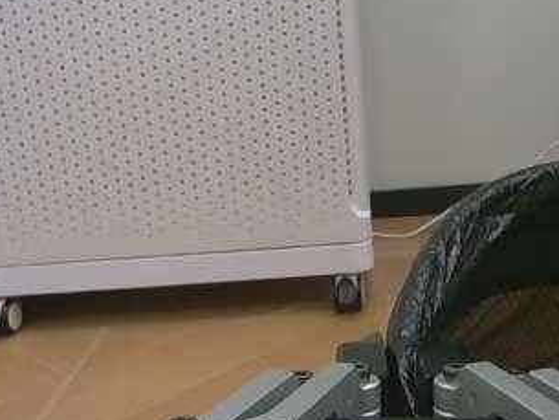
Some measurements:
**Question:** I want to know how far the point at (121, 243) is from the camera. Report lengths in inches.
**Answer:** Maybe 39.5 inches.

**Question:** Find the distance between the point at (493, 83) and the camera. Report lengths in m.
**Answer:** It's about 1.388 metres away.

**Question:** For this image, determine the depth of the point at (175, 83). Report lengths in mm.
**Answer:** I'd estimate 945 millimetres.

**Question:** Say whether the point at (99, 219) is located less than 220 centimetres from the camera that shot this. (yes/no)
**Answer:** yes

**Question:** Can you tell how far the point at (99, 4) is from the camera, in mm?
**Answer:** Around 928 millimetres.

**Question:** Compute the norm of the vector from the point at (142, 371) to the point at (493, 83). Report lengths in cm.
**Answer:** 88.7 centimetres or so.

